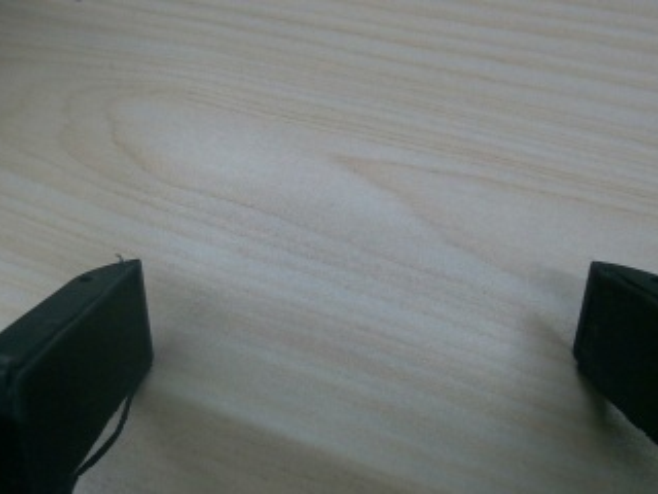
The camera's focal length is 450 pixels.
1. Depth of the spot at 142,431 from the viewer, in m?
roughly 0.091 meters
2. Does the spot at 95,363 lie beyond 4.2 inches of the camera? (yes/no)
no
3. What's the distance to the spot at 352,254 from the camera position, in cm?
roughly 11.0 centimeters
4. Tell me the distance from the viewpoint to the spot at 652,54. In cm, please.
roughly 14.2 centimeters
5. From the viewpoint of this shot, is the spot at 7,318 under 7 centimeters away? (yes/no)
no
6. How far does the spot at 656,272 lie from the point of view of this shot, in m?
roughly 0.108 meters
